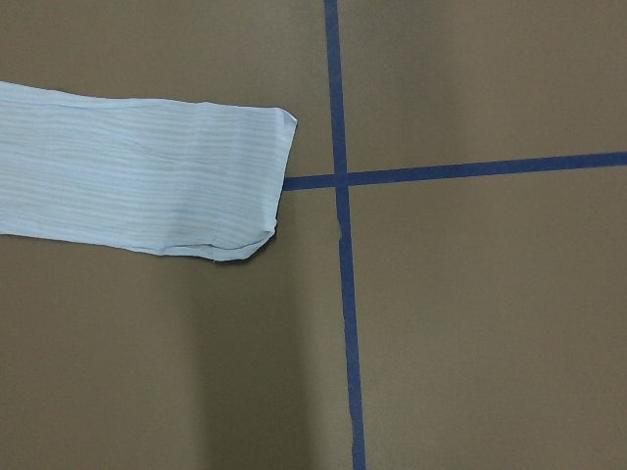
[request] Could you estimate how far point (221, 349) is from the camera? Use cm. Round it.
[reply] It's roughly 35 cm from the lens.
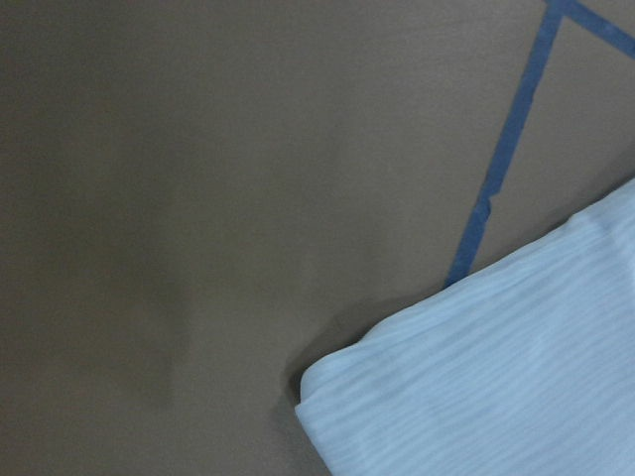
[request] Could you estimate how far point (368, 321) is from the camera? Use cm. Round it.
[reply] It's roughly 19 cm from the lens.
